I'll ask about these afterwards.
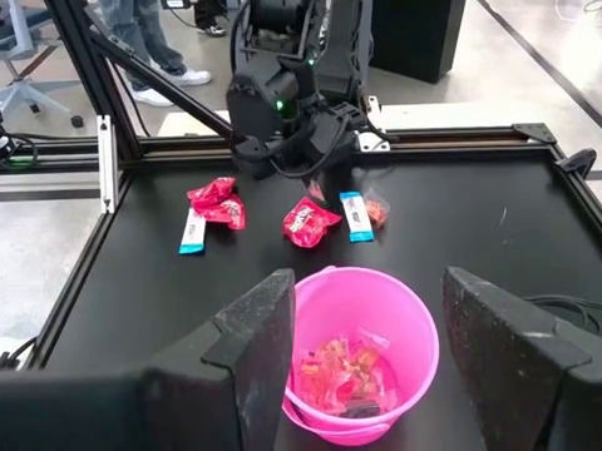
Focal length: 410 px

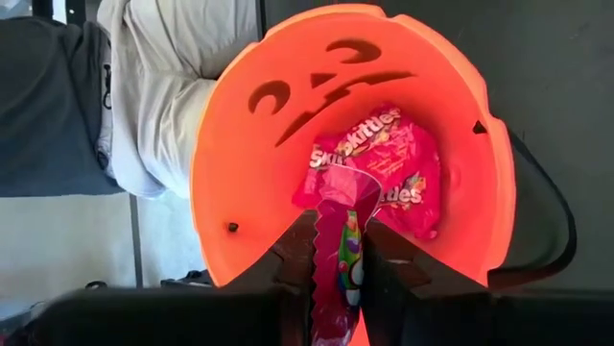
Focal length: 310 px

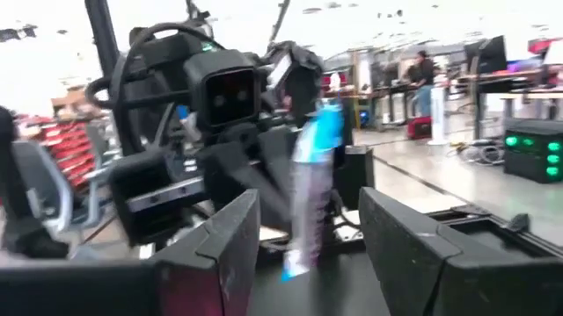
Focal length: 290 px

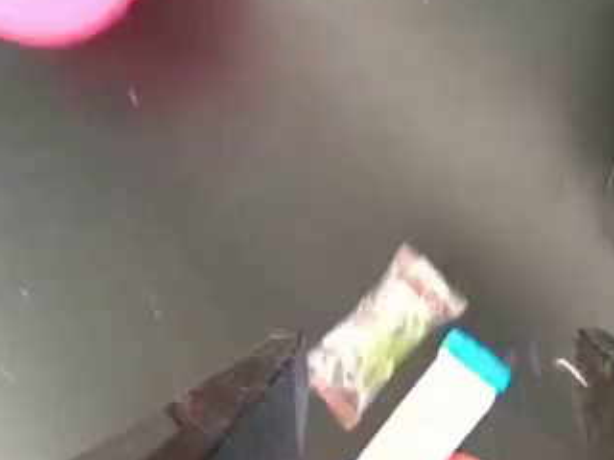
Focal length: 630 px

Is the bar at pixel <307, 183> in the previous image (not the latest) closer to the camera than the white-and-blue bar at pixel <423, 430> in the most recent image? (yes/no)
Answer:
Yes.
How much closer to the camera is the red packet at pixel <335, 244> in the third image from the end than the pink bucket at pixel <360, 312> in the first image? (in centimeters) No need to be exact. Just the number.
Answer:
33
